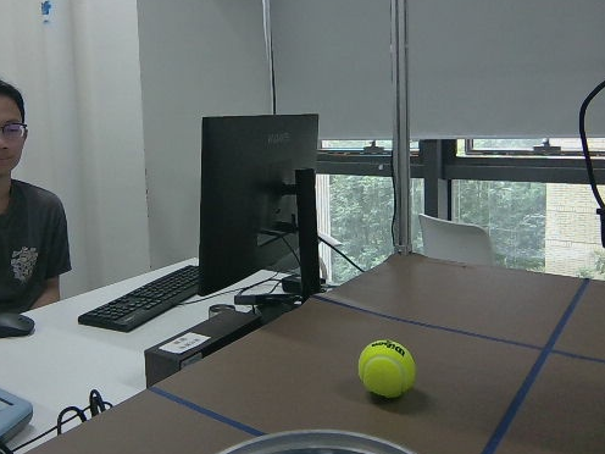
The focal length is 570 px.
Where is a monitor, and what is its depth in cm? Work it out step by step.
Position in the image: (257, 177)
Endpoints: (259, 116), (259, 269)
Size in pixels = 269 - 116 = 153 px
Real size ≈ 31.0 cm
Distance from the camera = focal length · real size / size in pixels = 570 · 31.0 / 153 = 115.5 cm
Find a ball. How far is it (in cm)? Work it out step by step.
Position in the image: (386, 364)
Endpoints: (359, 368), (415, 368)
Size in pixels = 415 - 359 = 56 px
Real size ≈ 6.6 cm
Distance from the camera = focal length · real size / size in pixels = 570 · 6.6 / 56 = 67.2 cm
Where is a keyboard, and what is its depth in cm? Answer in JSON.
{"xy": [136, 308], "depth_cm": 126.2}
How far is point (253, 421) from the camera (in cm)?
64.7
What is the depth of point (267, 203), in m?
1.164
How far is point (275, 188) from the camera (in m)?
1.193
